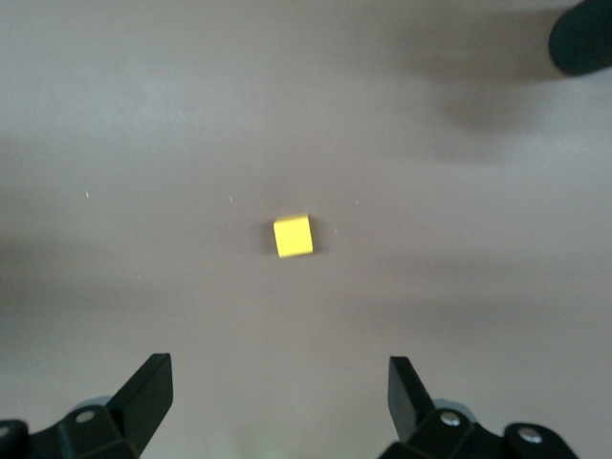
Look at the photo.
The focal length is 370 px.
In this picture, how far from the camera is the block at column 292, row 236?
52.5 cm.
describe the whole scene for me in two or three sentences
A small yellow cube sits near the middle of a plain grey surface with a few tiny light specks on it. Two black gripper fingers come in from the bottom left and bottom right. A dark, rounded object is partly visible in the top right corner, casting a shadow.
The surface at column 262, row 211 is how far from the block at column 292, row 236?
7.1 cm.
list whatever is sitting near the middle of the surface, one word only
Cube
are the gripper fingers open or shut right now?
Open
